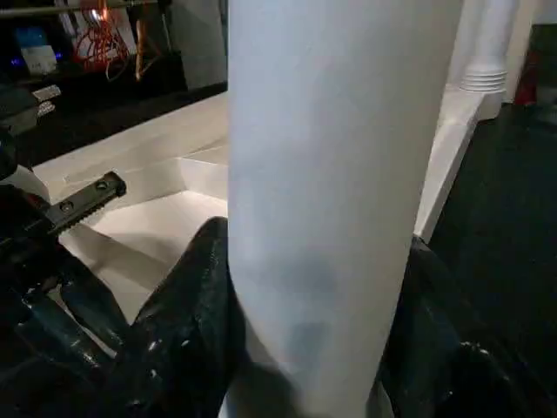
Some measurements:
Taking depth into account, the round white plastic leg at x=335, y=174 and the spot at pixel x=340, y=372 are 1.8 inches apart.
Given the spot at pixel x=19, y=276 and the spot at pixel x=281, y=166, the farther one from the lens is the spot at pixel x=19, y=276.
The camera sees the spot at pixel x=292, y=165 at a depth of 2.4 inches.
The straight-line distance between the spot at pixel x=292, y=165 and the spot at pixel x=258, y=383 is 2.0 inches.
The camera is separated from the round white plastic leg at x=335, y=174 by 2.4 inches.
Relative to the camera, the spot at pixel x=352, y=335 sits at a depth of 2.8 inches.
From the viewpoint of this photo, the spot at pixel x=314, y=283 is 2.6 inches away.
